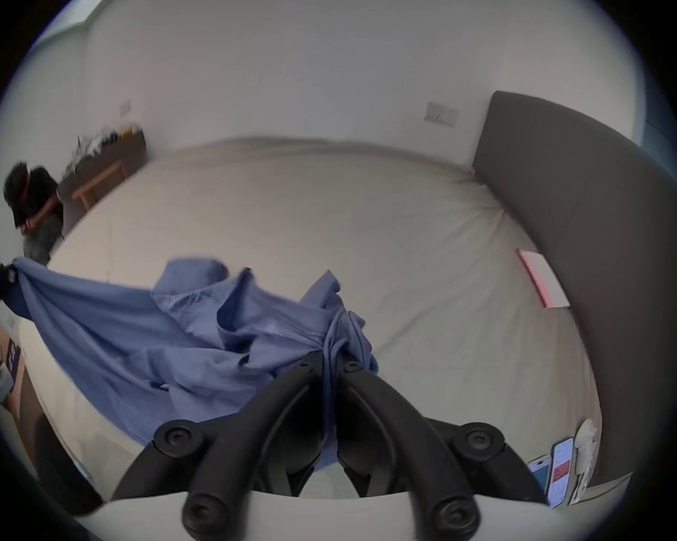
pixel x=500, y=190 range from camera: 27.8 inches
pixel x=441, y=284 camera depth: 15.1 inches
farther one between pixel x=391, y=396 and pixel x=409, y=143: pixel x=409, y=143
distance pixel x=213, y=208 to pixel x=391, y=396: 24.6 inches
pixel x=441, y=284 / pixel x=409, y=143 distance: 36.8 inches
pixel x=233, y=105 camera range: 32.8 inches
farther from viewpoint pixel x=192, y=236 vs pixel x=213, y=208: pixel x=213, y=208
